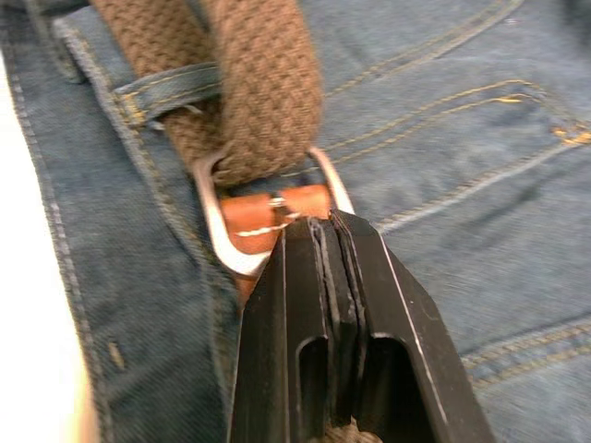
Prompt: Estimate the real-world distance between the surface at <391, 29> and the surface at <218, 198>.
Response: They're about 11.8 cm apart.

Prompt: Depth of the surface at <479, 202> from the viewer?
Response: Approximately 12.1 cm.

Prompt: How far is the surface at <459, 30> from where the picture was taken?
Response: Estimated at 16.4 cm.

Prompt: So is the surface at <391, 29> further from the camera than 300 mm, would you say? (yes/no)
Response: No.

